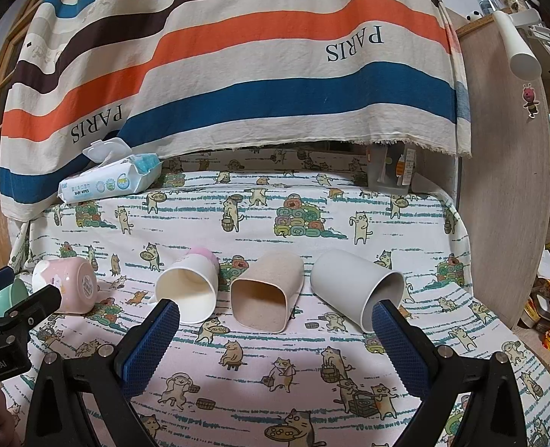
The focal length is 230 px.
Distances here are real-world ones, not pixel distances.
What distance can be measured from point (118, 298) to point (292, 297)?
0.27 m

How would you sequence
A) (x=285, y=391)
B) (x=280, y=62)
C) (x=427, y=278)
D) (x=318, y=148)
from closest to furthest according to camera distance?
(x=285, y=391)
(x=280, y=62)
(x=427, y=278)
(x=318, y=148)

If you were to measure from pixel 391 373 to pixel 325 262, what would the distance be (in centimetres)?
16.7

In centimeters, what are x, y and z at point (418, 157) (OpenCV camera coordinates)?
(31.2, -14.7, 42.3)

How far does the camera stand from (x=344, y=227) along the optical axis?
34.5 centimetres

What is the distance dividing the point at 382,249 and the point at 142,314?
0.38 m

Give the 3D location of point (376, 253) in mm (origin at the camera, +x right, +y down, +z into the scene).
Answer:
(165, 47, 353)

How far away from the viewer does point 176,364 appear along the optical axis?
19.2 cm

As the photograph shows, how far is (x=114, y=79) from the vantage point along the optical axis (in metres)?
0.31

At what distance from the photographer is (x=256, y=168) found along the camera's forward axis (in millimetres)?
477

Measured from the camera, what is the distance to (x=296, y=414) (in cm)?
14.2

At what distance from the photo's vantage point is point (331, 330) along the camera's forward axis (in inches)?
10.00

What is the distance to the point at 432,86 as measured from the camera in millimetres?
236

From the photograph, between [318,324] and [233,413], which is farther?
[318,324]

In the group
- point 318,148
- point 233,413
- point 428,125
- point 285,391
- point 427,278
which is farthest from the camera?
point 318,148

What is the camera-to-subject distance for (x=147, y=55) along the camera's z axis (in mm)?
328

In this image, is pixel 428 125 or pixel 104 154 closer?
pixel 428 125

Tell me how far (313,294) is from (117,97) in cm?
51.4

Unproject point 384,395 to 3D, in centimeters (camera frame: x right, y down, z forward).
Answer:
(10.0, 15.5, 15.1)

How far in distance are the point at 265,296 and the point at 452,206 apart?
348 millimetres

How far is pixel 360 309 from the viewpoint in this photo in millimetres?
225

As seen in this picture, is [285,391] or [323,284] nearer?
[285,391]

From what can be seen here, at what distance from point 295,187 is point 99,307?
357mm
